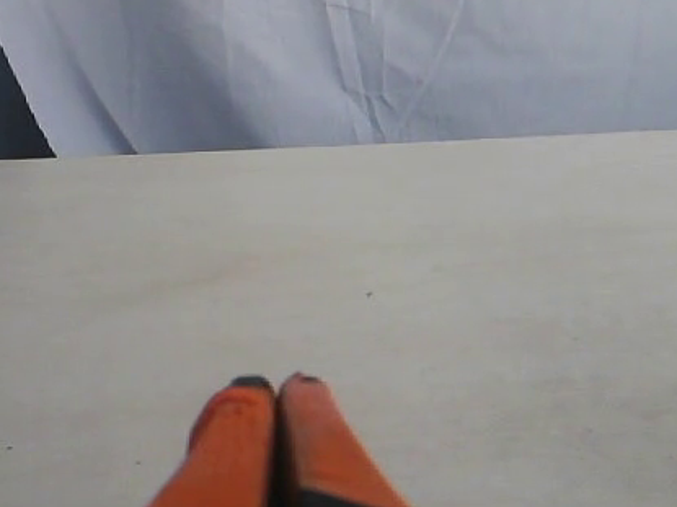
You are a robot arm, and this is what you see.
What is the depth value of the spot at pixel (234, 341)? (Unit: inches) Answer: It's about 17.9 inches away.
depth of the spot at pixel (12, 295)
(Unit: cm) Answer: Estimated at 49.4 centimetres.
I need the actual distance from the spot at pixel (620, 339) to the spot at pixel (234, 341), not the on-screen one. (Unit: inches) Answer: Just about 8.4 inches.
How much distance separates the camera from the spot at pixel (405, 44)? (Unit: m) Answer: About 0.792 metres.
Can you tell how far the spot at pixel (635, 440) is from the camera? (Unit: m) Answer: Roughly 0.393 metres.
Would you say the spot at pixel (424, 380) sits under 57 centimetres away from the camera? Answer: Yes.
